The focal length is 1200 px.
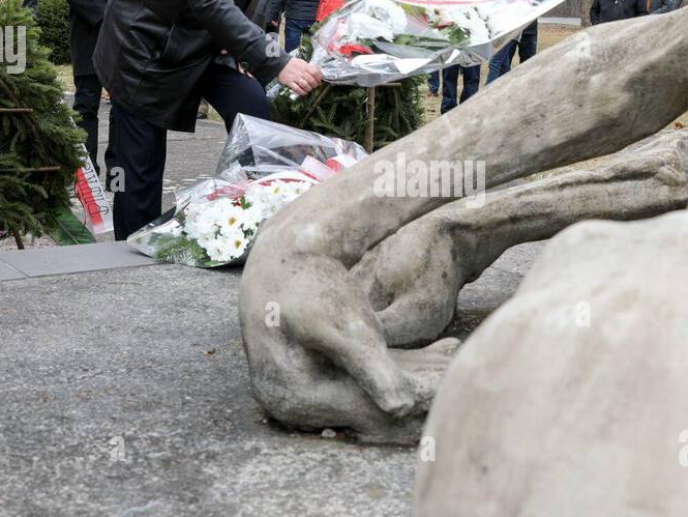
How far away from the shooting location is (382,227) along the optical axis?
2.28 meters

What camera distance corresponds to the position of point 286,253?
7.41ft

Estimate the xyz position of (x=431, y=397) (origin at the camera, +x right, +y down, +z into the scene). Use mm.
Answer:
(172, 271, 2339)

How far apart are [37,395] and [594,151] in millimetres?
1365

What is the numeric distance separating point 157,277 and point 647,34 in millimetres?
2201

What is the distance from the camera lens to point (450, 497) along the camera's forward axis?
1124mm

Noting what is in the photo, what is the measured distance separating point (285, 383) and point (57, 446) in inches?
18.9

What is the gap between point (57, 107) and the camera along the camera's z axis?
545 cm

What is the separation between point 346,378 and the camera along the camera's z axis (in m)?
2.39

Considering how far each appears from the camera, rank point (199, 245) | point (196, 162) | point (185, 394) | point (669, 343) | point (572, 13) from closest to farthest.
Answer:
point (669, 343), point (185, 394), point (199, 245), point (196, 162), point (572, 13)

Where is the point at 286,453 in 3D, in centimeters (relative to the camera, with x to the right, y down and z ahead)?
(-11, 39, 242)

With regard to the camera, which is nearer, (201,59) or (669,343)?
(669,343)

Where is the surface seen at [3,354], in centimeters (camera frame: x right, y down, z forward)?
(-84, 24, 303)

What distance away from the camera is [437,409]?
3.86 ft

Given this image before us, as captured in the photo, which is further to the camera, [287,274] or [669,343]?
[287,274]

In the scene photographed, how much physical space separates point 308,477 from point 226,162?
2430 mm

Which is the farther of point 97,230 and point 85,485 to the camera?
point 97,230

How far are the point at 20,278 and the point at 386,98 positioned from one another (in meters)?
2.83

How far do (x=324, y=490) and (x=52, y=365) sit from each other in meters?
1.00

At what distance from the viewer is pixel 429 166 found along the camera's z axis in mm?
2169

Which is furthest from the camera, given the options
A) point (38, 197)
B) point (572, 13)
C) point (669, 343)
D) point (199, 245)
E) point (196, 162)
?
point (572, 13)

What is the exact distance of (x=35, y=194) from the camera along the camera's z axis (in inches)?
215

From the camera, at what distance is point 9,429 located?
2.54m
